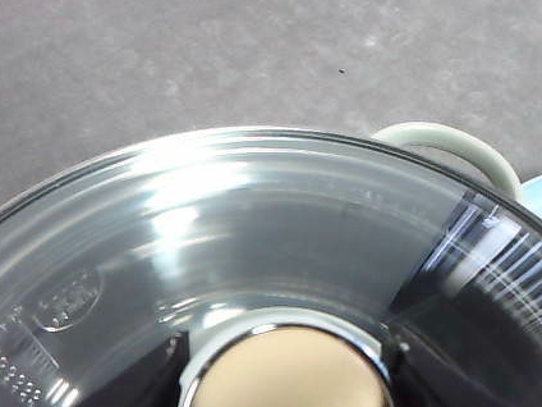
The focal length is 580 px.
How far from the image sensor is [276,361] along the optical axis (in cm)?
10.1

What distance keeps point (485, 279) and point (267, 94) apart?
257 mm

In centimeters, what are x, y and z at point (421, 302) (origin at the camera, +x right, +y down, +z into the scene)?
(5.3, 3.5, 20.3)

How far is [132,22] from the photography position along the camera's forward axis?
1.488ft

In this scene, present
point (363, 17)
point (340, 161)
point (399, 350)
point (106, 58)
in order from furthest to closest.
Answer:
1. point (363, 17)
2. point (106, 58)
3. point (340, 161)
4. point (399, 350)

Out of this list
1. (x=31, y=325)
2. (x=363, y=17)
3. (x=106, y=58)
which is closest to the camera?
(x=31, y=325)

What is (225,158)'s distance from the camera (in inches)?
8.02

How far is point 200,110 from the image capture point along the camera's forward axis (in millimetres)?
406

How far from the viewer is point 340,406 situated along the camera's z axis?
0.317 ft

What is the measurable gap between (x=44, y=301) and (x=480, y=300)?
14.4cm

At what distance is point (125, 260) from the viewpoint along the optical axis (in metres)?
0.199

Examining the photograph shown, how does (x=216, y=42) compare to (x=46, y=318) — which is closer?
(x=46, y=318)

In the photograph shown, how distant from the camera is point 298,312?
10.7 centimetres

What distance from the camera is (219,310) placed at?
0.208 m

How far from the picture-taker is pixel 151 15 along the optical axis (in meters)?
0.458

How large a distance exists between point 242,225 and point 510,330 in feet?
0.319

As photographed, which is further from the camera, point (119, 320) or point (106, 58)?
point (106, 58)

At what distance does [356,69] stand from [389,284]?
0.858ft

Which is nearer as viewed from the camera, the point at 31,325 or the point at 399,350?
the point at 399,350

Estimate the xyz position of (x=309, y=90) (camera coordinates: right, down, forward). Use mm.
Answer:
(28, -81, 420)

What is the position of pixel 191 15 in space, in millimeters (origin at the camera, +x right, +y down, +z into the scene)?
(-61, -144, 459)

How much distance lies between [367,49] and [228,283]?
0.954ft
